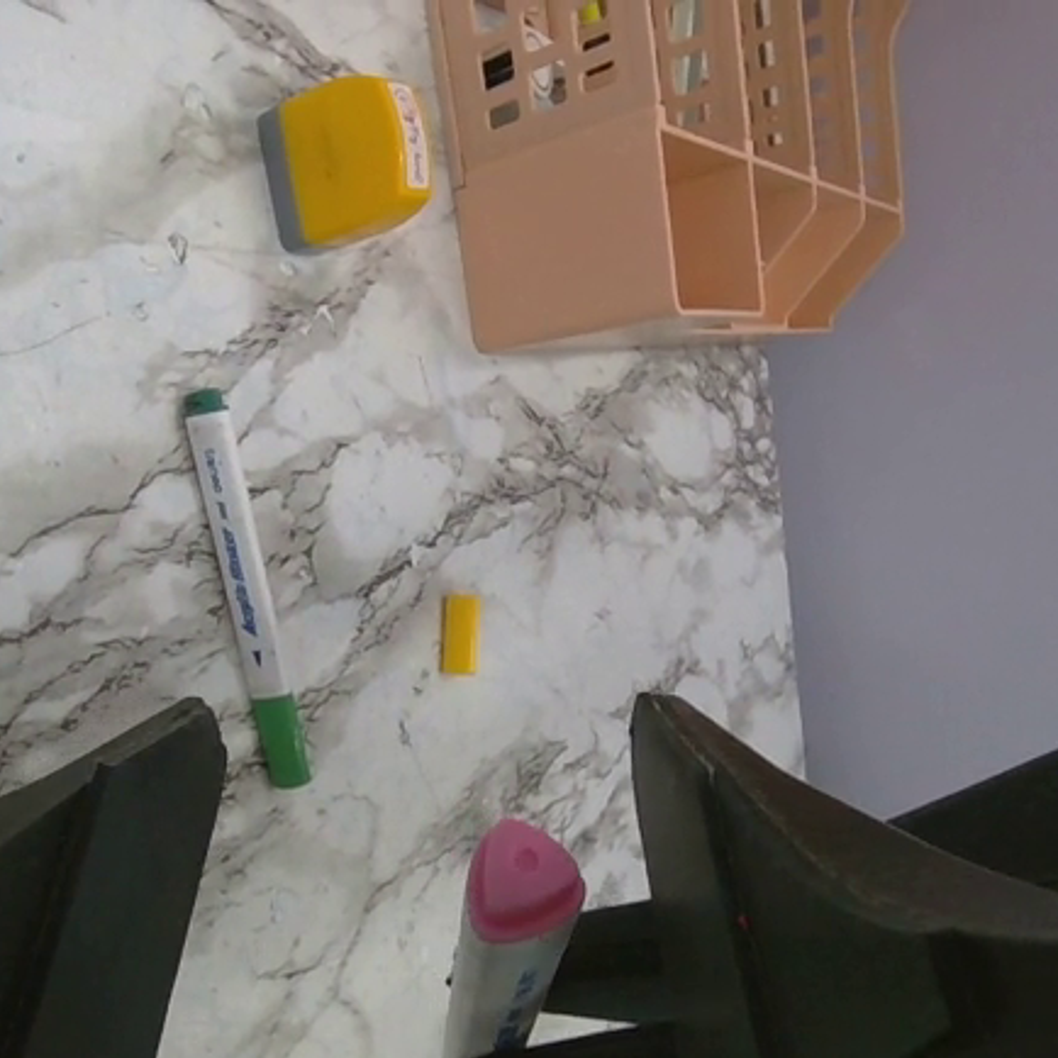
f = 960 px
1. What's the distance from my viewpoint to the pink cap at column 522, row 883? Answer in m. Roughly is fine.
0.10m
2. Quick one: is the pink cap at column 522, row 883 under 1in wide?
Yes
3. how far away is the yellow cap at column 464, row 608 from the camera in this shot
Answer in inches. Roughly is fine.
14in
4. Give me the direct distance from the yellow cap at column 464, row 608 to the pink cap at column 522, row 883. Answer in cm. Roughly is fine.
27cm
